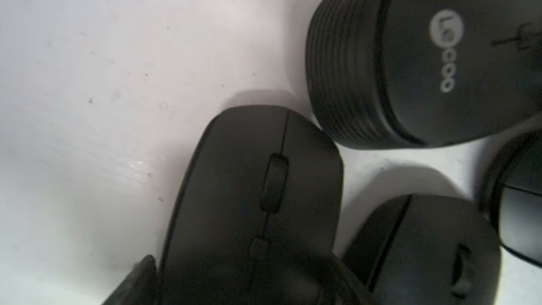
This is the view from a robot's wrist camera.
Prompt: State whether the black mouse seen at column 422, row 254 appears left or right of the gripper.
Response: right

